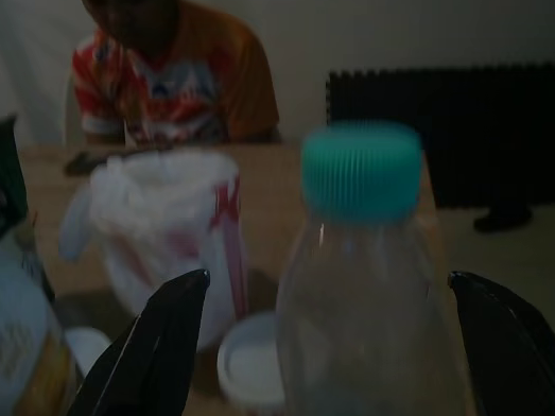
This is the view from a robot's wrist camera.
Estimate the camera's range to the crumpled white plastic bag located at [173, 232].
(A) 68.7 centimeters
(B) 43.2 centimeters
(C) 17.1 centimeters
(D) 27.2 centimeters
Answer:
(D)
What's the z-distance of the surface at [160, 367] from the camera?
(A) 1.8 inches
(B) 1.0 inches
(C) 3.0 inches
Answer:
(C)
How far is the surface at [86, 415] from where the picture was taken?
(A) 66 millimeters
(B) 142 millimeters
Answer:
(A)
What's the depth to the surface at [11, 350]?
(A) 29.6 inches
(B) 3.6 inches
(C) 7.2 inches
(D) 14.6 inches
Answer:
(C)
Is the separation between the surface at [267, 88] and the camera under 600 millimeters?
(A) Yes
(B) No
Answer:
(B)
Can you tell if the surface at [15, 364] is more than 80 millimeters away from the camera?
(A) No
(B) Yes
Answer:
(B)
